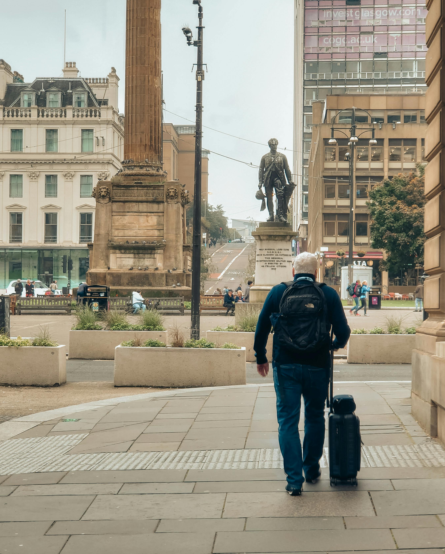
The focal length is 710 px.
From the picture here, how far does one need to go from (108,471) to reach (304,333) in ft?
7.32

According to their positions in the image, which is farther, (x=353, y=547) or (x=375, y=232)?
(x=375, y=232)

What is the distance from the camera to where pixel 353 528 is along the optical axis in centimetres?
460

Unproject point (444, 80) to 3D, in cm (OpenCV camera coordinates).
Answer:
(233, -206, 745)

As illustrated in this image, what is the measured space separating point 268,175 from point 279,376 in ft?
57.5

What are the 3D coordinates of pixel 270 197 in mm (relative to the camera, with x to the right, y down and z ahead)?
(1550, -2536, 22762)

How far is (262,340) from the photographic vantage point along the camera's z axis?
5784 millimetres

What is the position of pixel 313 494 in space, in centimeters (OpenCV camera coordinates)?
(68, 163, 538)

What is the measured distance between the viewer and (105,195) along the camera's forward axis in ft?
107

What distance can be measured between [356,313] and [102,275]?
39.9 feet

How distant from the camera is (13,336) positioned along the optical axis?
20.4 m

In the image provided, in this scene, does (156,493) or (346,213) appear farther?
(346,213)

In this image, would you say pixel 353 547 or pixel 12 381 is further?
pixel 12 381

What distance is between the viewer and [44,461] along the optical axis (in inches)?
264

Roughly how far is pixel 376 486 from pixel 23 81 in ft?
248

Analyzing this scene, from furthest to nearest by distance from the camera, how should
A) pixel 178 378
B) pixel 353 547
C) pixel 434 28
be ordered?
pixel 178 378
pixel 434 28
pixel 353 547

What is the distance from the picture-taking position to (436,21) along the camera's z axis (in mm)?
7750

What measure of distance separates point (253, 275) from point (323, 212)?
38.7ft

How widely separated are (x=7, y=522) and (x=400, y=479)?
9.80ft

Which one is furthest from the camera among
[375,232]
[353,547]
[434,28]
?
[375,232]

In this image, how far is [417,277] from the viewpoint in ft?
213

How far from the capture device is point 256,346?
228 inches

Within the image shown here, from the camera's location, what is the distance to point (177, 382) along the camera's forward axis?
11.9m
